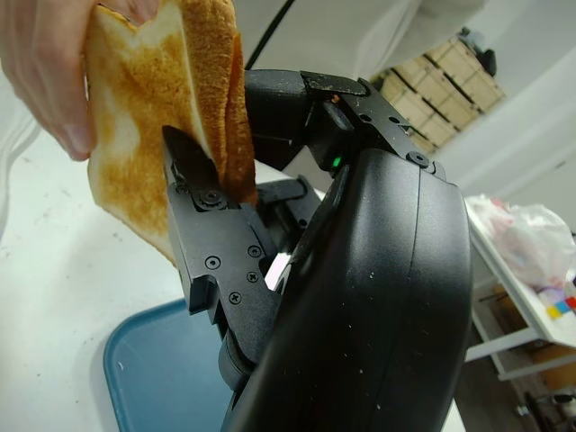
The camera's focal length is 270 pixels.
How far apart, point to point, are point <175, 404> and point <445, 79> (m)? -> 3.168 m.
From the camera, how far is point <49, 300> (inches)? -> 8.4 in.
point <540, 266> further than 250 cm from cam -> No.
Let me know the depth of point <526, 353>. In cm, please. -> 194.1 cm.
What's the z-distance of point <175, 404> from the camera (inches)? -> 8.6 in.
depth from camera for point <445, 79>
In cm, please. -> 252.8 cm.
